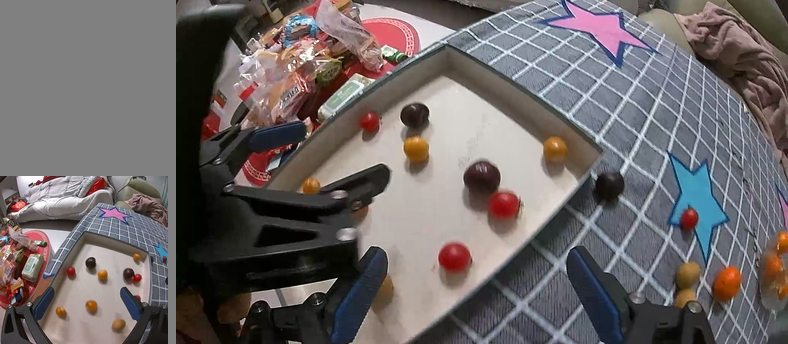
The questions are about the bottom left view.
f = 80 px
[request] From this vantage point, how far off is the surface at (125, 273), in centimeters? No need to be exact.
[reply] about 16 cm
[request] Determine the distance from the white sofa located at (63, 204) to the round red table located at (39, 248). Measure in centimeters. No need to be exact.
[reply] about 76 cm
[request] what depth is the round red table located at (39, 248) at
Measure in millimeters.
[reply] about 512 mm
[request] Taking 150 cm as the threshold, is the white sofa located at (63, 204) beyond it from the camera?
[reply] nope
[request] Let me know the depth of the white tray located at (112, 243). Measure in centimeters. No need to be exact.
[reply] about 21 cm
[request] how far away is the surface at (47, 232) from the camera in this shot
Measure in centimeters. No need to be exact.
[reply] about 118 cm
